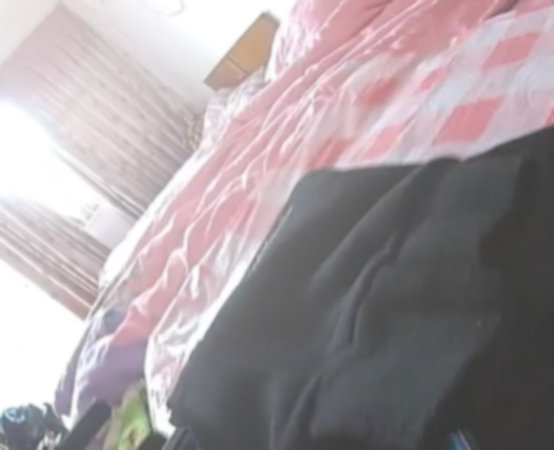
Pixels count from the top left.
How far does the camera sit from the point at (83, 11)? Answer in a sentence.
That's 396.9 centimeters.
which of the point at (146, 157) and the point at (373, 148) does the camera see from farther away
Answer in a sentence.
I'd go with the point at (146, 157).
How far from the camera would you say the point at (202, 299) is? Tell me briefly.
56.6 centimeters.
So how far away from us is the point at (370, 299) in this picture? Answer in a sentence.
That's 18.8 centimeters.
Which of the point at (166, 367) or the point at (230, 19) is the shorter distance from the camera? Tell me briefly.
Should be the point at (166, 367).
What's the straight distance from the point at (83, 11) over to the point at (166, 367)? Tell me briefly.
roughly 467.4 centimeters
